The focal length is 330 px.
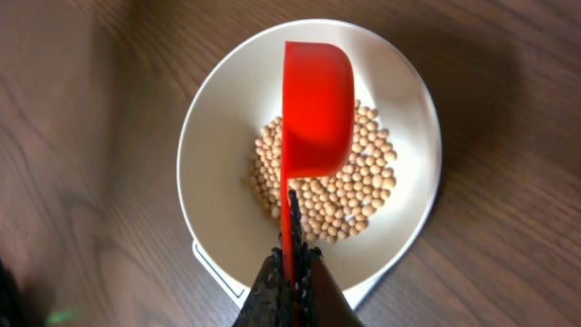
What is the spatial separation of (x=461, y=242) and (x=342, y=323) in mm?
214

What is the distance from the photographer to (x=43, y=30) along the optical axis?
0.518m

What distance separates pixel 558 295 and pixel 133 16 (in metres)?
0.519

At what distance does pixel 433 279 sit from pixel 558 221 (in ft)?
0.293

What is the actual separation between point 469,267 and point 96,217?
41.1 centimetres

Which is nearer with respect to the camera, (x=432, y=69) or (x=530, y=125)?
(x=530, y=125)

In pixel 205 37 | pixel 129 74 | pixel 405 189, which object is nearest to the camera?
pixel 405 189

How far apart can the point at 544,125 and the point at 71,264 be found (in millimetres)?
521

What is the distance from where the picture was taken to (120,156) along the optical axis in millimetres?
403

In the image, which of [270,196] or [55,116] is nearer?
[270,196]

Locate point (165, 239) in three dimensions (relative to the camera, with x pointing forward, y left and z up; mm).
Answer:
(356, 137, -83)

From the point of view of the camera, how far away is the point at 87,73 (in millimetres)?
454

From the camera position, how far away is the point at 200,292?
32.8 centimetres

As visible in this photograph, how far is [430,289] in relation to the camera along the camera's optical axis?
24.4 cm

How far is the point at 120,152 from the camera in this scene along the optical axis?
404mm

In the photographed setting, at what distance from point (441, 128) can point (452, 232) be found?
0.079 metres

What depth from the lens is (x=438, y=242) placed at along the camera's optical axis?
0.806ft

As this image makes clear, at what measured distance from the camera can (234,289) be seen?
297mm

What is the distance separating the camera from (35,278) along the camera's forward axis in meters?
0.446

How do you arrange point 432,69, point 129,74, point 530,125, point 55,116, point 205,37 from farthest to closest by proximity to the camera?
point 55,116, point 129,74, point 205,37, point 432,69, point 530,125

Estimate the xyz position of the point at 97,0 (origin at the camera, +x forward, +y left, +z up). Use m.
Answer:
(0.467, 0.280, 0.236)

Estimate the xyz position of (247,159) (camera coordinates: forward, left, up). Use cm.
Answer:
(26.9, 3.5, 0.3)
